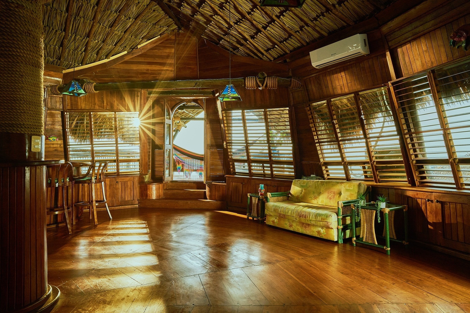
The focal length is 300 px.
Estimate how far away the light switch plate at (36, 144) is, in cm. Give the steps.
Edges: (36, 135), (36, 152)
Physical span ≈ 14.4 cm
Span in pixels = 152 - 135 = 17 px
Distance from the camera = focal length × physical span / span in pixels = 300 × 14.4 / 17 = 254.1 cm
